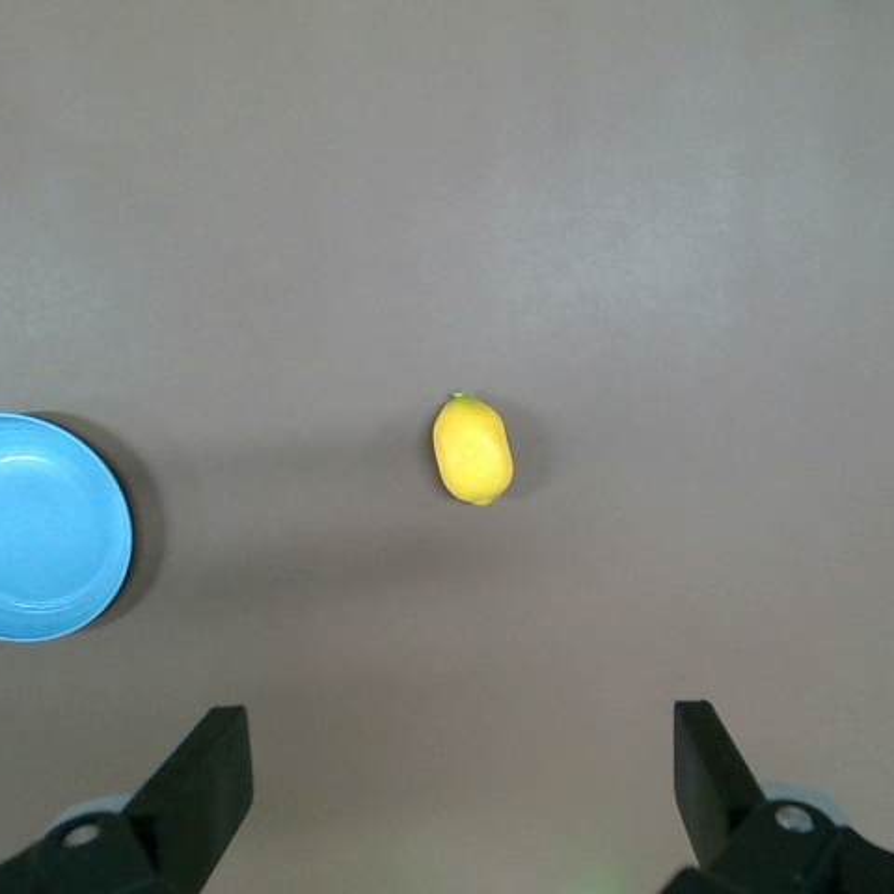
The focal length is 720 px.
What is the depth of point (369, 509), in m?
0.621
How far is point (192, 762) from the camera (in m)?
0.124
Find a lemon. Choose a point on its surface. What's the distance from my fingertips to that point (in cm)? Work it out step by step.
Where the fingertips would meet: at (463, 712), depth ≈ 16.4 cm
Lemon: at (474, 451), depth ≈ 54.7 cm
Forward = object depth - fingertip depth = 54.7 - 16.4 = 38.3 cm
Right of the fingertips ≈ -1.7 cm
Down from the fingertips ≈ -5.9 cm
Total distance = √(forward² + right² + down²) = √(38.3² + (-1.7)² + (-5.9)²) = 38.8 cm
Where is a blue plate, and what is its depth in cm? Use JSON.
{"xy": [13, 528], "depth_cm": 61.1}
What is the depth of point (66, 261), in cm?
58.9
